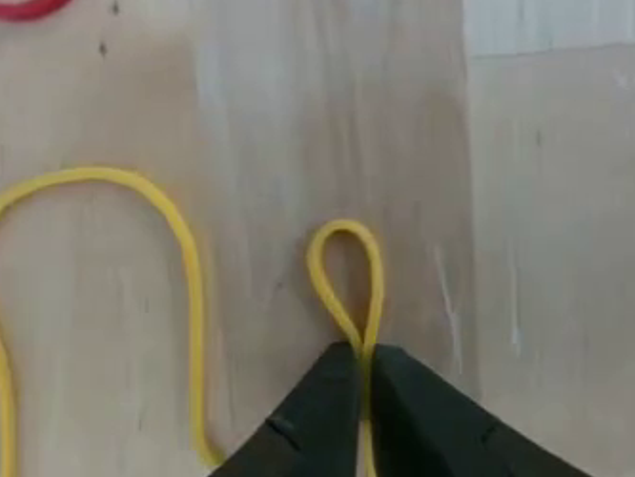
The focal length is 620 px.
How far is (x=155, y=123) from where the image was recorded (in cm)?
8.9

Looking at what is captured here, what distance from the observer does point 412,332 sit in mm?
91

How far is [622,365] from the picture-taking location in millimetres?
89

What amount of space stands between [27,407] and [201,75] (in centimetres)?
5.9

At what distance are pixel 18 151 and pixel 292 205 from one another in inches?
1.61

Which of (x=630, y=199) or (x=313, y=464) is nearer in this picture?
(x=313, y=464)

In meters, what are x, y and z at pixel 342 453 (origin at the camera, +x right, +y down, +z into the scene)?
(0.003, 0.024, 0.067)

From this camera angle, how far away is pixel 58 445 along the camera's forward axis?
0.098m

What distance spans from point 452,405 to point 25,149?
0.230 feet

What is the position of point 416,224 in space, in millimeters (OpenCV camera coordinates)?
(14, -2, 88)

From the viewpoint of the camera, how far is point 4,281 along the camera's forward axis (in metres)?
0.094

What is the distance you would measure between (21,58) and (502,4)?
0.067 meters

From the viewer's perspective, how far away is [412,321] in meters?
0.091

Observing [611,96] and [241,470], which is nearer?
[241,470]

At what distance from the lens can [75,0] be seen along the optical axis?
0.087 metres

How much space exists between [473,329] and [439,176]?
23 mm

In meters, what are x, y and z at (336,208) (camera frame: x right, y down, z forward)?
(0.003, -0.004, 0.089)

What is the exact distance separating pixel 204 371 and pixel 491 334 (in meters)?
0.043

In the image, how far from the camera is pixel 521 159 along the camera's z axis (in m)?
0.086

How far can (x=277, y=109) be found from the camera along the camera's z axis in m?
0.087
